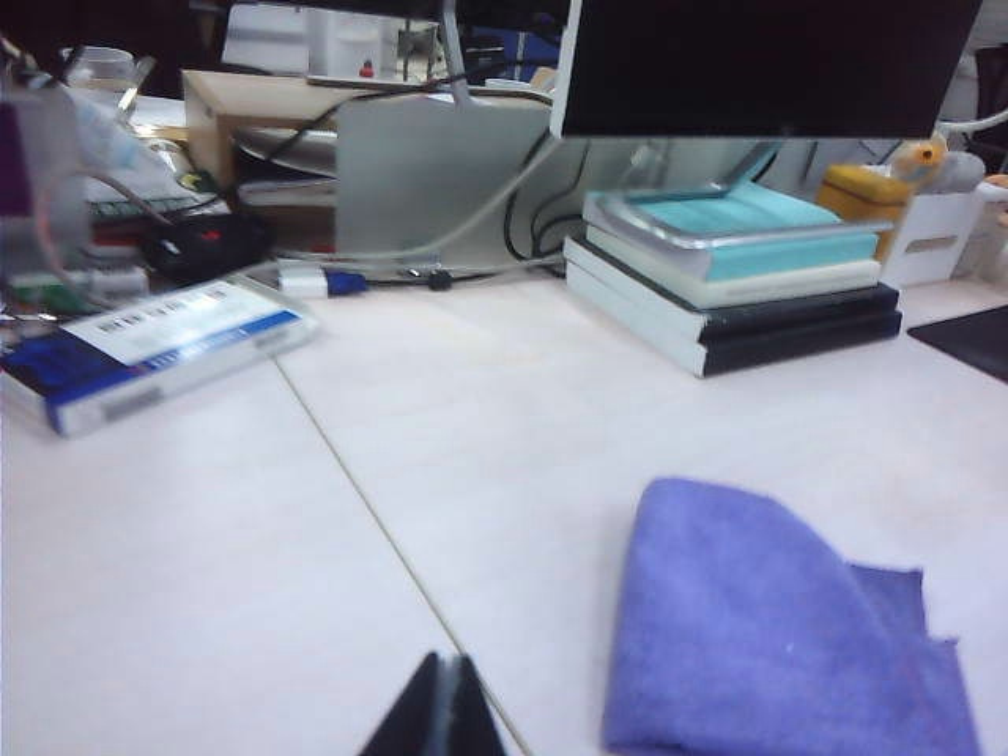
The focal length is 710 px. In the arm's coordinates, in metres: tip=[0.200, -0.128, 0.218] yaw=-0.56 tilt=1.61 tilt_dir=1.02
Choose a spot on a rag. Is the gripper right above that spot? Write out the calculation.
Rag: pixel (756, 630)
Where the gripper would land: below the image
Offset right in the image ≈ 0.140 m
Offset up in the image ≈ 0.193 m
Image right, in the arm's axes = (cos(yaw), sin(yaw)) = (cos(-0.56), sin(-0.56)) = (0.847, -0.531)
Image up, in the arm's axes = (-sin(yaw), cos(yaw)) = (0.531, 0.847)
Move = offset right × image right + offset up × image up = 0.140 × (0.847, -0.531) + 0.193 × (0.531, 0.847) = (0.221, 0.089) m
Goal = tip + move = (0.200, -0.128) + (0.221, 0.089) = (0.421, -0.039) m
Length of the move = √(0.221² + 0.089²) = 0.238 m
Lined up (within 0.02 m)? 0.238 ≥ 0.02, so no
